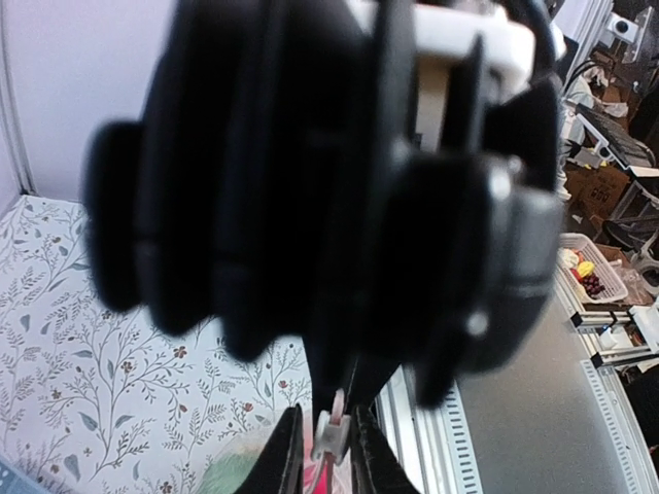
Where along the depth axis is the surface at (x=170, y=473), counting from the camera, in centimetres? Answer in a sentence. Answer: I'd estimate 30.3 centimeters.
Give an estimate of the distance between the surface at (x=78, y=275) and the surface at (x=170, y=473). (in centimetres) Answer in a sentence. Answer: My estimate is 33.4 centimeters.
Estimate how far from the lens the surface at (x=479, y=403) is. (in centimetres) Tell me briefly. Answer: Looks like 45.7 centimeters.
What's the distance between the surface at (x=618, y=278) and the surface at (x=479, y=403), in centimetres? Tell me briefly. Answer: approx 104.9 centimeters
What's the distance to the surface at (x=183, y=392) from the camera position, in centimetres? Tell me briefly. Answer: 38.1 centimeters, roughly.
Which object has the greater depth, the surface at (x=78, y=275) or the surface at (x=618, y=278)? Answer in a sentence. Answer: My answer is the surface at (x=618, y=278).
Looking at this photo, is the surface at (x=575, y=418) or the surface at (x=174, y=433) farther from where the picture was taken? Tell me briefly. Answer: The surface at (x=575, y=418).
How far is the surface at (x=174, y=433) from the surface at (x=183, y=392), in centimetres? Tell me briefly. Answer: 5.5 centimeters or so.
